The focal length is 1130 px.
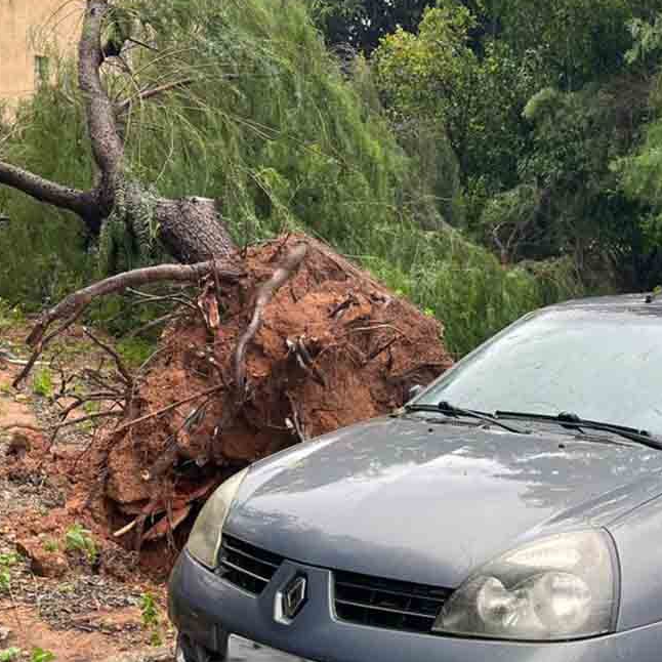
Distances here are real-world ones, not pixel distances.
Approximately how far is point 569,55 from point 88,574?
1201 centimetres

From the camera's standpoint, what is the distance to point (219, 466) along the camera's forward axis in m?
5.80

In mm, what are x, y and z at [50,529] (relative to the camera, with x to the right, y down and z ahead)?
(-1345, 952, 5503)

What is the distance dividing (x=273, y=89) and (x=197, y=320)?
14.9 ft

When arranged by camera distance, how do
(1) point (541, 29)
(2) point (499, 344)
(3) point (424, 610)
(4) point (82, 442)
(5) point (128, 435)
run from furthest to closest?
1. (1) point (541, 29)
2. (4) point (82, 442)
3. (5) point (128, 435)
4. (2) point (499, 344)
5. (3) point (424, 610)

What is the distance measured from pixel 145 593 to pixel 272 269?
2.06m

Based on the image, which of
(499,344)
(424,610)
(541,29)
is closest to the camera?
(424,610)

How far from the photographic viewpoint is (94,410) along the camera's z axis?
7.67 metres

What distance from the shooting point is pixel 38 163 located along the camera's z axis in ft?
35.3

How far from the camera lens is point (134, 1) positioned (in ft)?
33.7

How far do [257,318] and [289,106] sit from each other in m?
5.05

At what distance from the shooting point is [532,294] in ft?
36.5

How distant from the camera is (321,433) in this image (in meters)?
5.81

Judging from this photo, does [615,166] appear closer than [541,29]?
Yes

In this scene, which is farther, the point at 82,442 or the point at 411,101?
the point at 411,101

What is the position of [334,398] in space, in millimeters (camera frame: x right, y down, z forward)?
(20, 351, 5945)

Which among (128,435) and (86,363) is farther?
(86,363)

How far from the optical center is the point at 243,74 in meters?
10.3

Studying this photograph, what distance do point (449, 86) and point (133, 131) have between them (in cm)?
925

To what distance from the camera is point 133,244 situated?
9.10 metres

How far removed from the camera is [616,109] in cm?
1462

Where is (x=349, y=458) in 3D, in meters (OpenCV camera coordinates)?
(0.06, 0.43, 3.80)

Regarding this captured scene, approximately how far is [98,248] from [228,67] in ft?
7.06
